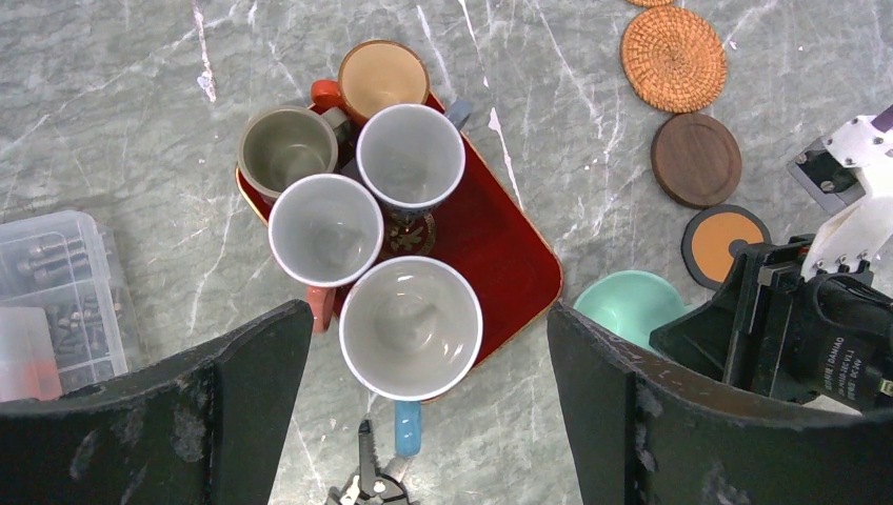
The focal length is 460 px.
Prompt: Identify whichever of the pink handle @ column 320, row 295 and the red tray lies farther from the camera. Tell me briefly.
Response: The red tray is more distant.

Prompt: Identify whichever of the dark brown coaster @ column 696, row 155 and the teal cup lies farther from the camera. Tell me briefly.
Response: The dark brown coaster is more distant.

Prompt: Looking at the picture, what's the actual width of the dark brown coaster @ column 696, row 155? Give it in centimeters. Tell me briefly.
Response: I'd say 9.0 cm.

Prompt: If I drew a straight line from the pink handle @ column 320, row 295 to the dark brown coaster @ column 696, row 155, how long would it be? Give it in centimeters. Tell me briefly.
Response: It's about 35.7 cm.

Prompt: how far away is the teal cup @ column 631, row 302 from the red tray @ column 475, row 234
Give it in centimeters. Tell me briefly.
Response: ~13.4 cm

